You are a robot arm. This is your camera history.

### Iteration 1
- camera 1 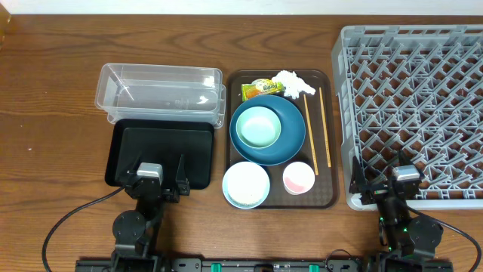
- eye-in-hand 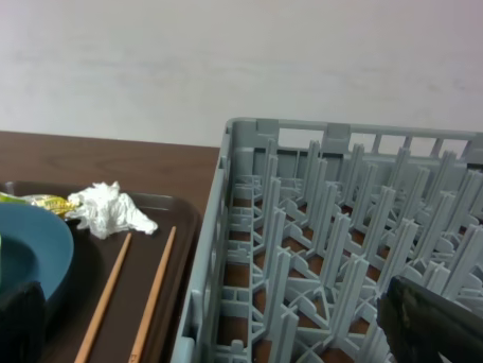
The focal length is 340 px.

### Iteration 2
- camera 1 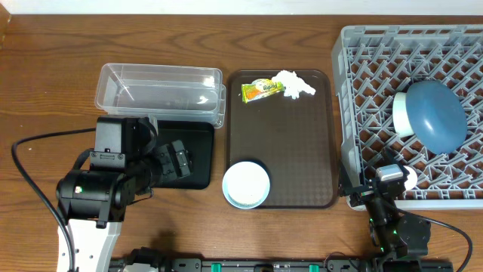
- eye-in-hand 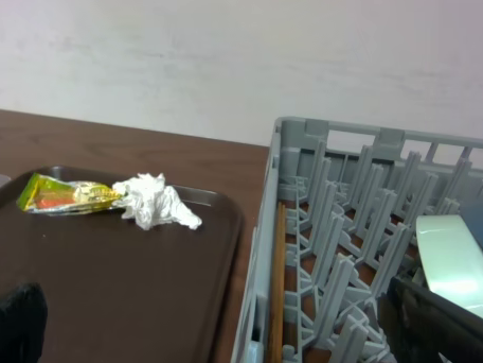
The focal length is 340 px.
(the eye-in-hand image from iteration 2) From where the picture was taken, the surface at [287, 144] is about 18.5 inches away.
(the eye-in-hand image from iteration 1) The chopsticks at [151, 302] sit 11.7 inches from the camera.
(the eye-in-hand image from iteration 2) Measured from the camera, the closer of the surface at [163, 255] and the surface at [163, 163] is the surface at [163, 255].
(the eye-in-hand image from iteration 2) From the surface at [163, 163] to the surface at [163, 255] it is 8.2 inches.
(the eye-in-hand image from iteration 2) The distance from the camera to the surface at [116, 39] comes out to 22.3 inches.
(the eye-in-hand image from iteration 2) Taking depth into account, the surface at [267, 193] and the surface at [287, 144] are 8.0 inches apart.
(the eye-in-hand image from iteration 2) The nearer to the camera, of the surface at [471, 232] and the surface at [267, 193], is the surface at [471, 232].
